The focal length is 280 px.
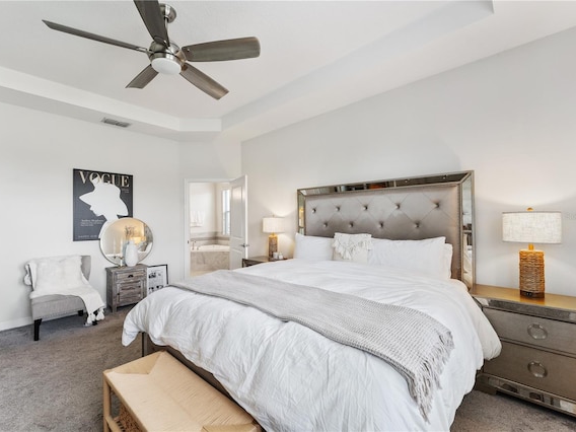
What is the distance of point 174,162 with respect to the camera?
15.8 ft

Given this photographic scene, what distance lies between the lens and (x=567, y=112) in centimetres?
221

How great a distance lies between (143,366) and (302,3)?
8.99 ft

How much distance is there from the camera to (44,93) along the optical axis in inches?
121

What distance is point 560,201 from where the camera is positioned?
7.31 feet

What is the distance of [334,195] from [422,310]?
217cm

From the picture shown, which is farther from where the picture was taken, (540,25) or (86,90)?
(86,90)

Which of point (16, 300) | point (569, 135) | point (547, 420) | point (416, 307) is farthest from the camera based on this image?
point (16, 300)

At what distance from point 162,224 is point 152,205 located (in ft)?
1.20

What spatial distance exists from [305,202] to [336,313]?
2541 mm

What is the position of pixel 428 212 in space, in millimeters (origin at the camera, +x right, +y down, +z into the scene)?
(1365, -35, 2771)

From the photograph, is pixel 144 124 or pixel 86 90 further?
pixel 144 124

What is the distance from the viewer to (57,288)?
322 centimetres

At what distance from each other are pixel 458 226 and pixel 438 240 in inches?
9.9

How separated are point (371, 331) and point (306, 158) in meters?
3.06

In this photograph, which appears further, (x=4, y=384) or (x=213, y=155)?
(x=213, y=155)

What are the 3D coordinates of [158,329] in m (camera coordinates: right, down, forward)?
(-0.85, 0.74, 1.78)

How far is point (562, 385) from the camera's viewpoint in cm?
182

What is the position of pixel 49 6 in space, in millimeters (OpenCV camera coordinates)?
(-1822, -1596, 2040)

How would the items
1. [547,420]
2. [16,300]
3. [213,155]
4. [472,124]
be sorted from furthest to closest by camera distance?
[213,155]
[16,300]
[472,124]
[547,420]

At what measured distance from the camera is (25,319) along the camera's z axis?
332 cm

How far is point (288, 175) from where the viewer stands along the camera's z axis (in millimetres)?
4207

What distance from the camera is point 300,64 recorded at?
2.92 metres
